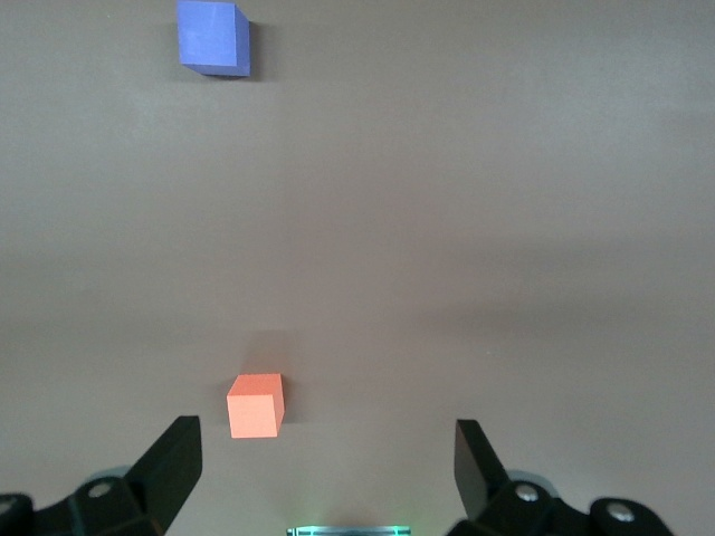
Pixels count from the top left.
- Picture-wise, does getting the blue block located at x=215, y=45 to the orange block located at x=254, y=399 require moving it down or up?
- Down
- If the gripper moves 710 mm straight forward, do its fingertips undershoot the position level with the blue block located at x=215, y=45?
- No
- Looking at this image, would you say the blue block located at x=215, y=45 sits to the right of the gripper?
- No
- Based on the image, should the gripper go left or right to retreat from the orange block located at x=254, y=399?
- Right
